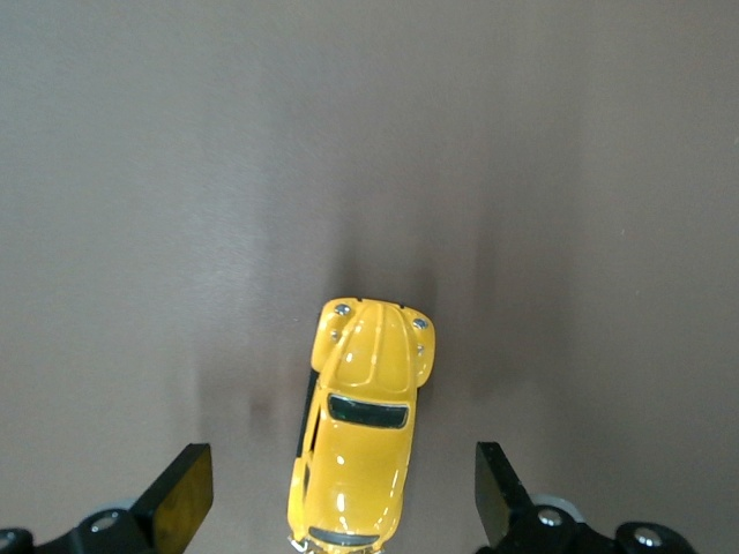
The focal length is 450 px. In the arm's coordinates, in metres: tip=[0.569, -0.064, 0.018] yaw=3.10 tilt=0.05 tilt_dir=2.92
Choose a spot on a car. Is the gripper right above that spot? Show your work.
Car: at (360, 433)
Going straight down, the gripper lands at: (344, 451)
Offset right in the picture ≈ 0.006 m
Offset up in the picture ≈ 0.009 m
Picture right, in the arm's axes = (cos(yaw), sin(yaw)) = (cos(3.10), sin(3.10)) = (-0.999, 0.042)
Picture up, in the arm's axes = (-sin(yaw), cos(yaw)) = (-0.042, -0.999)
Move = offset right * picture right + offset up * picture up = 0.006 * (-0.999, 0.042) + 0.009 * (-0.042, -0.999) = (-0.006, -0.009) m
Target = tip + move = (0.569, -0.064) + (-0.006, -0.009) = (0.563, -0.073) m
Length of the move = sqrt((-0.006)^2 + (-0.009)^2) = 0.011 m
Lined up (within 0.02 m)? 0.011 < 0.02, so yes
